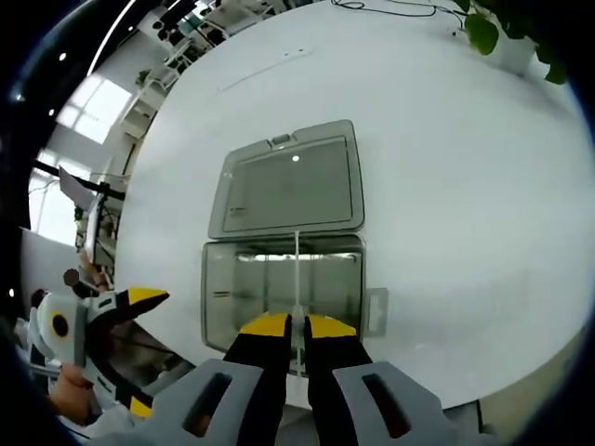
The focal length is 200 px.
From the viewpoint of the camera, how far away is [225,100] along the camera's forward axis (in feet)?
1.115

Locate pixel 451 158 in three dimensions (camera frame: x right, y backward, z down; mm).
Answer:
(160, -150, -72)

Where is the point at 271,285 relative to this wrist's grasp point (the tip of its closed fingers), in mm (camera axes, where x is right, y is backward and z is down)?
(-33, -76, 0)

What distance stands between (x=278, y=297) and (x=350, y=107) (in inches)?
9.57

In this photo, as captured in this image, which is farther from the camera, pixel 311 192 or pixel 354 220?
pixel 311 192

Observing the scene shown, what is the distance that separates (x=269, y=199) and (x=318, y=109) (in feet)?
0.479

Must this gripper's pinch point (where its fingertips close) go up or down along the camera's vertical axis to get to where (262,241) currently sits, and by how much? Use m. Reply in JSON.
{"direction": "up", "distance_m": 0.050}

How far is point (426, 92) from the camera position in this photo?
0.171 metres

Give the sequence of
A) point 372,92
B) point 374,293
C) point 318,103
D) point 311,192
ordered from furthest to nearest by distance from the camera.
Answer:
point 318,103, point 372,92, point 311,192, point 374,293

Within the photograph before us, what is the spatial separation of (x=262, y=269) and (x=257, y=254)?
0.019 metres

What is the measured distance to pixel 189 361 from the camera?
0.235 meters

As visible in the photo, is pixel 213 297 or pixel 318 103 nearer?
pixel 213 297

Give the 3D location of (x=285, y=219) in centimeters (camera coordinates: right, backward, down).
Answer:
(-1.2, -18.3, -0.7)

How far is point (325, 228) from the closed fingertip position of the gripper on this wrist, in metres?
0.073

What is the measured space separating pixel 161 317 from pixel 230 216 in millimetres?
273

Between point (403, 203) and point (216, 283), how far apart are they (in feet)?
0.689

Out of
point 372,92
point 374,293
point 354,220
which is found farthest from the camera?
point 372,92

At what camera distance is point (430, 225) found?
15.1cm

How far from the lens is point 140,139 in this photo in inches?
119.17

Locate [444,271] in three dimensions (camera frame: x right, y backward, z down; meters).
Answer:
(0.130, -0.137, 0.040)

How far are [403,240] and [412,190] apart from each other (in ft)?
0.163

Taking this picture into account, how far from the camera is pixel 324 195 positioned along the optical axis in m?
0.174

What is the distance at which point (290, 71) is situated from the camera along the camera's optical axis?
0.280 m

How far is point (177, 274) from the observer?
0.909ft

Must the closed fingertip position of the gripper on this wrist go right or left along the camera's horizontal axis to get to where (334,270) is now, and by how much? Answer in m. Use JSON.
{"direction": "right", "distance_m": 0.029}

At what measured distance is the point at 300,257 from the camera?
195 millimetres

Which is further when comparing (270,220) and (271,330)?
(270,220)
